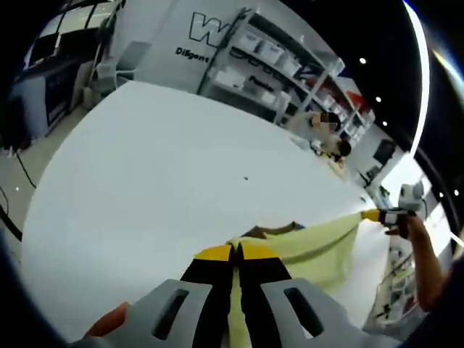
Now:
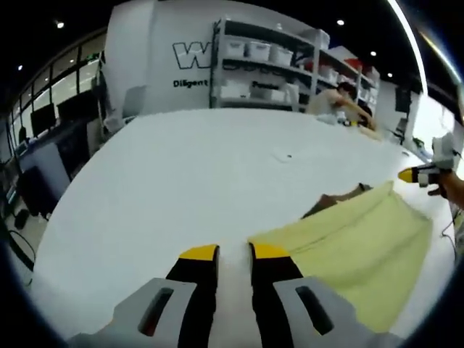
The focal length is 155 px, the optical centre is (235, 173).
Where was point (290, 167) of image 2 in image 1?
[244, 191]
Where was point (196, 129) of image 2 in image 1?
[179, 121]
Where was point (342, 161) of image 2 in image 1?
[292, 195]
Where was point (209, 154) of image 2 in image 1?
[183, 158]
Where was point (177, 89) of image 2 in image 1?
[177, 57]
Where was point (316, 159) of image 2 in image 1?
[270, 187]
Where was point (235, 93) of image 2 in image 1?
[230, 81]
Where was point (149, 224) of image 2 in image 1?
[128, 215]
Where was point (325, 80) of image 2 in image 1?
[319, 102]
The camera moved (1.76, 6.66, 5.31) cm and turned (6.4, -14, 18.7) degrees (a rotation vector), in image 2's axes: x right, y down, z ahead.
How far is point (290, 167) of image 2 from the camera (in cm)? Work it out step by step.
Same point in image 1: (244, 191)
Lens distortion: small
Corrected for the turn = (244, 191) rotated by (-6.4, 14, -18.7) degrees = (292, 199)
Disparity in y = 199 - 167 = 32 px
Pixels from centre = 199 - 173 = 26 px
Depth = (focal length × move down - pixels from centre × move ahead) / disparity = (155 × 6.66 - 26 × 5.31) / 32 = (1032.3 - 138.06) / 32 = 894.24 / 32 = 27.9 cm
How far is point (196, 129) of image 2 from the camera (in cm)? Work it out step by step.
Same point in image 1: (179, 121)
Lens distortion: too large to triangulate
Depth ≈ 44.5 cm
